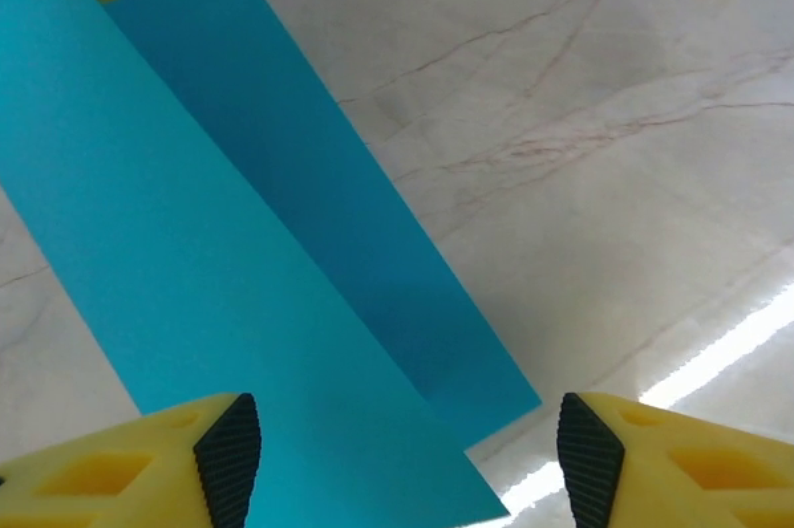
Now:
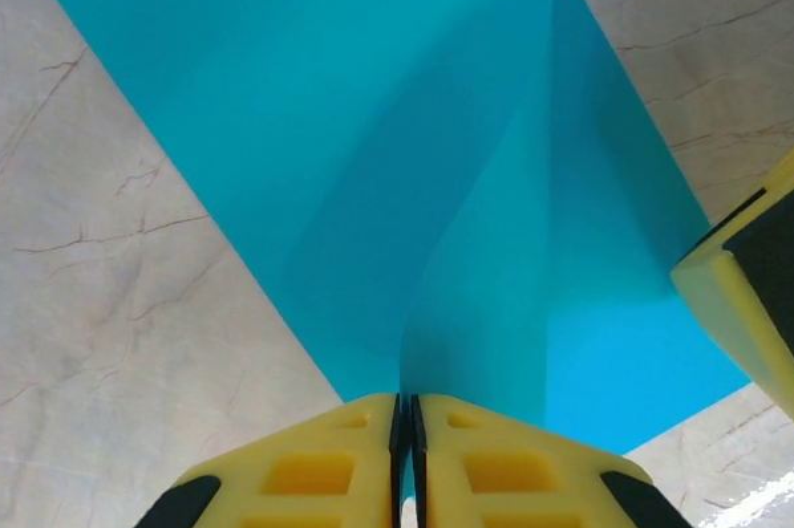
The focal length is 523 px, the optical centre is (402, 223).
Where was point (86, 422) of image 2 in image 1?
out of view
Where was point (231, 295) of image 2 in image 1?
[55, 335]
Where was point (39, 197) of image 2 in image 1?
out of view
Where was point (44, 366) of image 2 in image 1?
out of view
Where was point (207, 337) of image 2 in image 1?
[40, 371]
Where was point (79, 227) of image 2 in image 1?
out of view
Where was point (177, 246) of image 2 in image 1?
[17, 297]
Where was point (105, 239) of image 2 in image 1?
out of view
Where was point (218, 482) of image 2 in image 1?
on the gripper
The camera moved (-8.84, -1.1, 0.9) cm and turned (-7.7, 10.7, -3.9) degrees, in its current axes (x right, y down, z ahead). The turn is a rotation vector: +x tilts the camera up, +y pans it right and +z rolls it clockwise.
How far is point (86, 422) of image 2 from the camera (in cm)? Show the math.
Same point in image 1: out of view, so can't triangulate
Depth by eye ≈ 12.7 cm
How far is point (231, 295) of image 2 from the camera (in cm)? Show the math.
Same point in image 1: (55, 335)
Lens distortion: small
Without the rotation = (55, 335) rotated by (7.7, -10.7, 3.9) degrees = (-105, 244)
Shift in x = -105 - 231 = -336 px
Pixels from centre = -105 - 402 = -507 px
Depth = (focal length × move right - pixels from centre × move ahead) / shift = (523 × (-8.84) - (-507) × 0.9) / (-336) = (-4623.32 - (-456.3)) / (-336) = -4167.02 / (-336) = 12.4 cm
